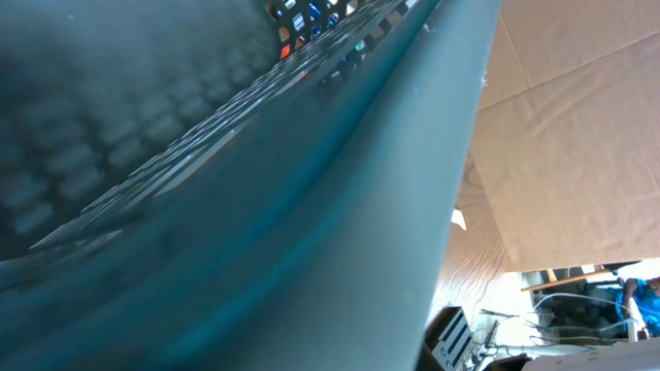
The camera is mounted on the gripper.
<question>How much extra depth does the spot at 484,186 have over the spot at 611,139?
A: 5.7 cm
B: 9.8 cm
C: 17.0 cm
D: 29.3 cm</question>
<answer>C</answer>
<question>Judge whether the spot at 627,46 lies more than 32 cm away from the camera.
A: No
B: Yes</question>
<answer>B</answer>
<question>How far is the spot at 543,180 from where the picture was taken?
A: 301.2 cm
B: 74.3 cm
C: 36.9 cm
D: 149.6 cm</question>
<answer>B</answer>
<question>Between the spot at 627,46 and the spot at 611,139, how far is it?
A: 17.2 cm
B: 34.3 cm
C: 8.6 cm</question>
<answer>A</answer>
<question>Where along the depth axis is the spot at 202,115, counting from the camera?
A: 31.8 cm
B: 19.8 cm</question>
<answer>A</answer>
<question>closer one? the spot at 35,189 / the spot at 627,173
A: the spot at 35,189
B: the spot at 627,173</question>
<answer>A</answer>
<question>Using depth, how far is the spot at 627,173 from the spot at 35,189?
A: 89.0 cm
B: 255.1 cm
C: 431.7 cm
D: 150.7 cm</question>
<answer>A</answer>
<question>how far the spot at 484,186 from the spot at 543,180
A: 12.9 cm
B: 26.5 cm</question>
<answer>A</answer>
